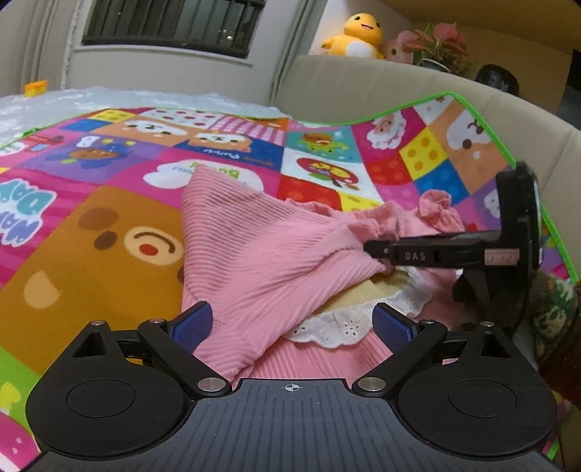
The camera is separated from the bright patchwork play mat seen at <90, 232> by 17.9 centimetres.
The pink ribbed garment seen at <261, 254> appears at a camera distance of 20.6 centimetres.
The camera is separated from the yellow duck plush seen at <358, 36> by 101.1 centimetres.
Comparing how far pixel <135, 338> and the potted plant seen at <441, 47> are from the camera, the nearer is pixel <135, 338>.
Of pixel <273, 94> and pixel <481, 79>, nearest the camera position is pixel <481, 79>.
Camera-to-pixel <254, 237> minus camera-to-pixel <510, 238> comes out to 6.7 centimetres.
